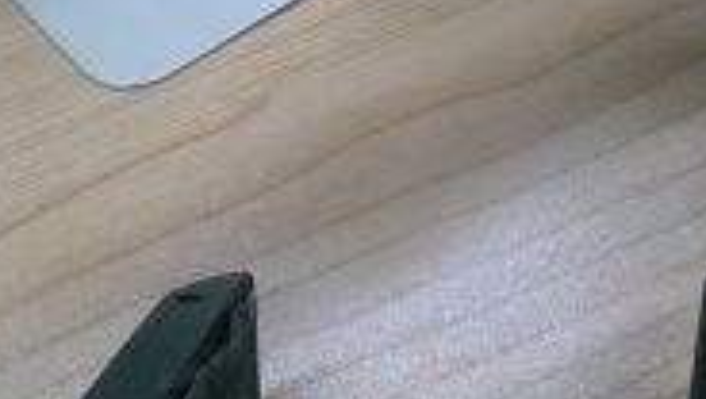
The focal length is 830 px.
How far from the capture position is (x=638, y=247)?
0.399 feet

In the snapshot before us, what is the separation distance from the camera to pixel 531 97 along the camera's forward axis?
0.140 m

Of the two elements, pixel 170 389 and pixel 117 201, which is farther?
pixel 117 201

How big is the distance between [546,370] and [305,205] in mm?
44

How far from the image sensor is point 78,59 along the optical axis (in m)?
0.147

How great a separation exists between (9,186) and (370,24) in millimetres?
66

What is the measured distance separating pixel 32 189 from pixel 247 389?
0.204ft

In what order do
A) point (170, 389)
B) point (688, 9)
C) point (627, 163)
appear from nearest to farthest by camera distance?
point (170, 389), point (627, 163), point (688, 9)

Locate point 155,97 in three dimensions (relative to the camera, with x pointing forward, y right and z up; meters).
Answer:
(0.142, -0.033, 0.016)

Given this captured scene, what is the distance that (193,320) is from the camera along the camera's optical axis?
0.082 m

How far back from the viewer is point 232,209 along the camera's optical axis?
0.128 m

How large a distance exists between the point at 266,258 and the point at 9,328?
3.7 centimetres

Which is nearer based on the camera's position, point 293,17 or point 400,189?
point 400,189

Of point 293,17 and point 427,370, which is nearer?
point 427,370

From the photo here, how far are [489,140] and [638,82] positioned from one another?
0.029 metres

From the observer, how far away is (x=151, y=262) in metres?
0.123

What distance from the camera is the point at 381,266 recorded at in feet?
0.398

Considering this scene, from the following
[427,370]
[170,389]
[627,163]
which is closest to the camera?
[170,389]

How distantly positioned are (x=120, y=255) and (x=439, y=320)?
4.8cm

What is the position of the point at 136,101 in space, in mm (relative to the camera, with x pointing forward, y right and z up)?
(142, -36, 16)

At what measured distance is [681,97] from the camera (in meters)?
0.139

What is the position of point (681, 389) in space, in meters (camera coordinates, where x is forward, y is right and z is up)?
(0.108, 0.044, -0.026)

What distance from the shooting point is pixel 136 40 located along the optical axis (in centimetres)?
14.9
